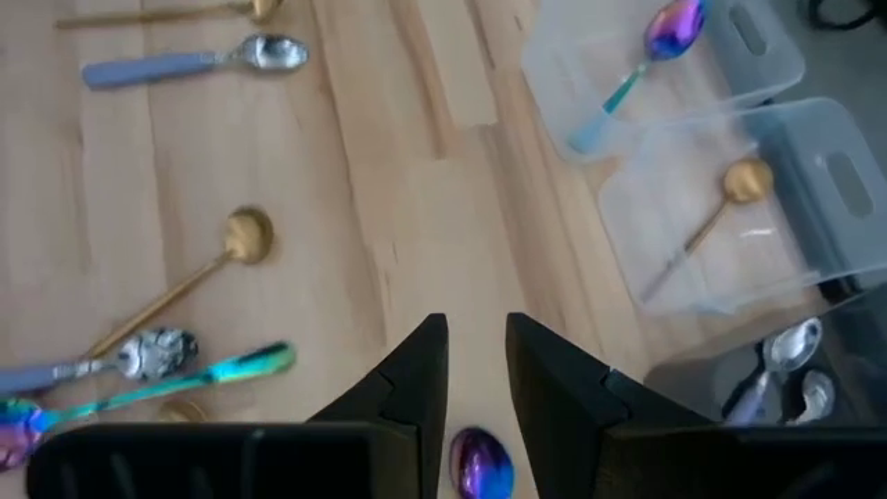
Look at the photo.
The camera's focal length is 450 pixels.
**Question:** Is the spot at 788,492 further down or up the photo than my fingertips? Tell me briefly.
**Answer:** The spot at 788,492 is further down in the photo.

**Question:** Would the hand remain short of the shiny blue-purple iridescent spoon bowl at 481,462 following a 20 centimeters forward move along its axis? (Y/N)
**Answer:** N

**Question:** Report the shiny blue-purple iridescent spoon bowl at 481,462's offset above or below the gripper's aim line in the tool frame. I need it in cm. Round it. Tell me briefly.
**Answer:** Approximately 17 centimeters down.

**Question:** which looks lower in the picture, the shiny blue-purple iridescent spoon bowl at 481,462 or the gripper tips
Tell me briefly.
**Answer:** The shiny blue-purple iridescent spoon bowl at 481,462 is lower in the picture.

